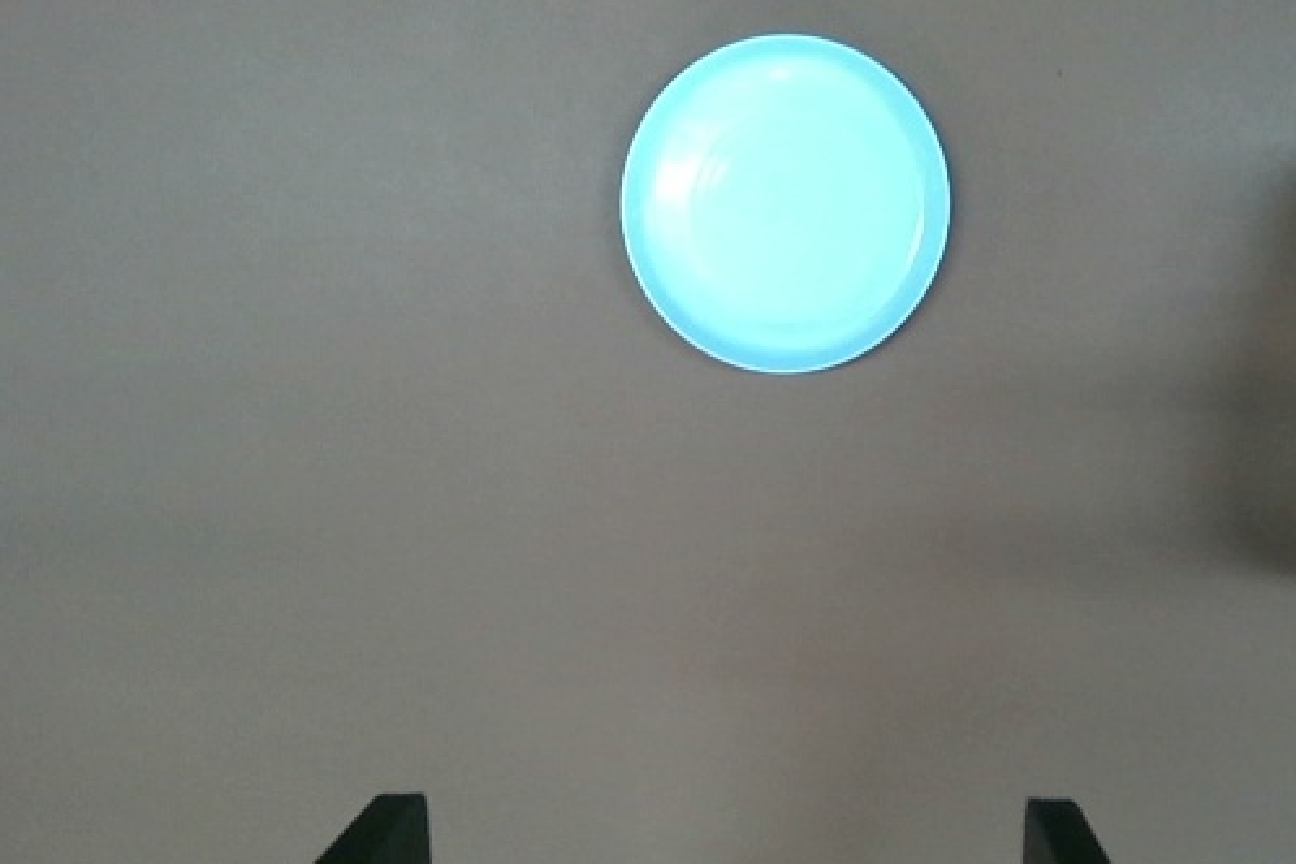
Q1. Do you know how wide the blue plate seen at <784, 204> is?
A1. Around 18.5 centimetres.

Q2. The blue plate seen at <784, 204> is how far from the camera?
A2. Around 57.7 centimetres.

